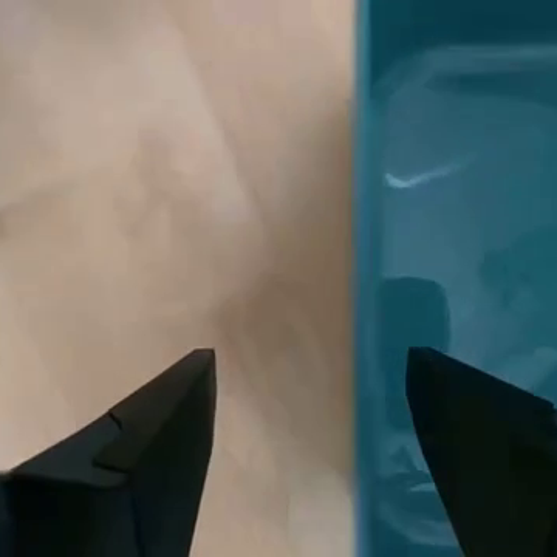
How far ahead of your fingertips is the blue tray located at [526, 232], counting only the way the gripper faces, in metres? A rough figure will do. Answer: 0.07 m
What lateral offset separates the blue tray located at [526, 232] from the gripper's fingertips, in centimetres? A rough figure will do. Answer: 8 cm to the right
